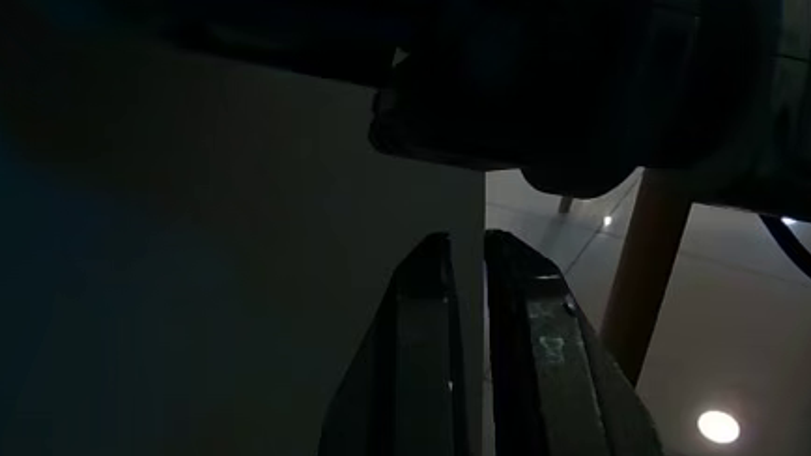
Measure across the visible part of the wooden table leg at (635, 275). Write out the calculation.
Physical size ≈ 4.5 cm
Edges: (617, 270), (665, 284)
Size in pixels = √((665 − 617)² + (284 − 270)²) = 50 px
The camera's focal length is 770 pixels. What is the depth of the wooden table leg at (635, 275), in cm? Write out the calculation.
Depth = focal length × physical size / size in pixels = 770 × 4.5 / 50 = 69.3 cm
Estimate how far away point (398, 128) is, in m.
0.136
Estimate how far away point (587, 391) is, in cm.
7.7
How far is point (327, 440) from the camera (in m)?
0.076
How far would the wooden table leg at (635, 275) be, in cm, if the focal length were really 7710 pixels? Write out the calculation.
Depth = focal length × physical size / size in pixels = 7710 × 4.5 / 50 = 693.9 cm
